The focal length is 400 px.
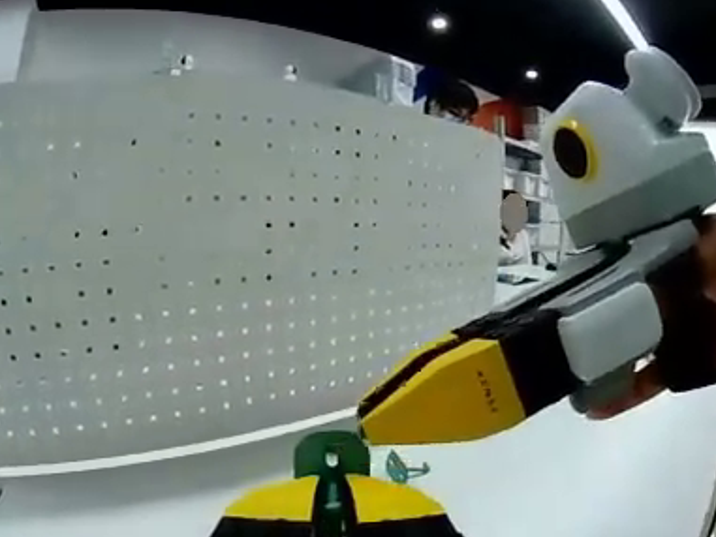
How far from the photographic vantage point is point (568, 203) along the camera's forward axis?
6.36 inches

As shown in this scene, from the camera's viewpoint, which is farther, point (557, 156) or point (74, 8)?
point (74, 8)

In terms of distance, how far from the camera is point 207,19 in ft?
8.024

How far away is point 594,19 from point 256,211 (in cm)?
402.6

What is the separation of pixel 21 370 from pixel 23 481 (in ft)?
0.389

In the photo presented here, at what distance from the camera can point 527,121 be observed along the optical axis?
15.158 feet

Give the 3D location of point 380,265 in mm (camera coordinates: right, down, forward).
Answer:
(26, -3, 460)

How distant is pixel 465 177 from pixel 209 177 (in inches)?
13.47

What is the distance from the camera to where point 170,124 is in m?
0.307

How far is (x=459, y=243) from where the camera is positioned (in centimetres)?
53.4

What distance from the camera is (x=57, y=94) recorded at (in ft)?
0.793

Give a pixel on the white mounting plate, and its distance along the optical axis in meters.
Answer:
(207, 261), 0.345 meters

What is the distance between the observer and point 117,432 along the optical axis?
307mm

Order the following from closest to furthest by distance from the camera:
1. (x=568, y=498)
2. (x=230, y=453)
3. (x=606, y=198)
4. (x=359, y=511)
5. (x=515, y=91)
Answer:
(x=359, y=511), (x=606, y=198), (x=568, y=498), (x=230, y=453), (x=515, y=91)

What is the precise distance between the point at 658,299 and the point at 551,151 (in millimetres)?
82

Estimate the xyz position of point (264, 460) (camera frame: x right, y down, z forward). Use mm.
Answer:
(-92, 193, 356)

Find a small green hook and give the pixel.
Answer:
(327,455)

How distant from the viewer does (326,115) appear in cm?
39.4

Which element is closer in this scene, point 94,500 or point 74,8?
point 94,500
